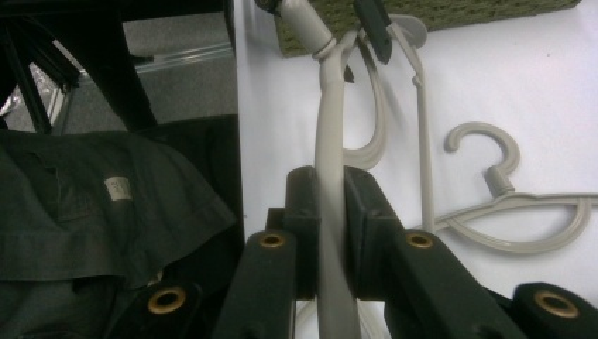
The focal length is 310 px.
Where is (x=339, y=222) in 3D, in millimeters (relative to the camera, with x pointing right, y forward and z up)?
(12, 89, -15)

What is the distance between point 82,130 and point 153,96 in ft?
0.94

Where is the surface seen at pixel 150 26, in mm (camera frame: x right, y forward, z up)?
(-720, 1479, 695)

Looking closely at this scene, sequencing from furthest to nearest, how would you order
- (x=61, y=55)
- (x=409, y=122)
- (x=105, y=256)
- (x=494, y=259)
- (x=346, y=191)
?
(x=61, y=55)
(x=409, y=122)
(x=105, y=256)
(x=494, y=259)
(x=346, y=191)

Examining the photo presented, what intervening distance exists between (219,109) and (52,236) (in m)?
0.98

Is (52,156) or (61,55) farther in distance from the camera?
(61,55)

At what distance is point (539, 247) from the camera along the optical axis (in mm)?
240

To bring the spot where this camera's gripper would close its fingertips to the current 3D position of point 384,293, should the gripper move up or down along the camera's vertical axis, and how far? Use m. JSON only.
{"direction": "down", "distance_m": 0.023}

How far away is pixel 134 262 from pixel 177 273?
0.04m

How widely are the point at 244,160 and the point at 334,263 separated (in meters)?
0.24

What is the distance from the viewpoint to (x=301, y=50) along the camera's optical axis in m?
0.37

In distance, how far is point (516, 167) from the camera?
11.10 inches

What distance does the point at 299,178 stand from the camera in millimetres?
92

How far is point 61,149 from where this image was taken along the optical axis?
1.217 ft

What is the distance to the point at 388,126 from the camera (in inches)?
12.51

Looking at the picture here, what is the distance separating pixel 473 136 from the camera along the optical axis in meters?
0.30

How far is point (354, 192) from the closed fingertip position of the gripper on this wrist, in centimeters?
2.8

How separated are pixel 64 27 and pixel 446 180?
1.587 feet

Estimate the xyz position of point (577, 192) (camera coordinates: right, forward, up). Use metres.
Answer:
(0.244, 0.266, -0.020)

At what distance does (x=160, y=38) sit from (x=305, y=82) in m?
1.35

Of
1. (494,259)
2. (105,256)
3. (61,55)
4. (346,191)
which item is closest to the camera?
(346,191)

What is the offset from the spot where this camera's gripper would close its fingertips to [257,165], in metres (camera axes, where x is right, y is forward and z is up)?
(-0.050, 0.195, 0.010)

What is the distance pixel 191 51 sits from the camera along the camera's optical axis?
136.6 centimetres

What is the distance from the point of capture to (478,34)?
0.37 metres

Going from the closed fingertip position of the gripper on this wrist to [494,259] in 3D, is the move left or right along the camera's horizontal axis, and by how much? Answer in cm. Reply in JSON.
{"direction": "right", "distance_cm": 14.8}

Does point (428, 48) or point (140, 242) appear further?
point (428, 48)

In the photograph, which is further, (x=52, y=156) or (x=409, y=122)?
(x=52, y=156)
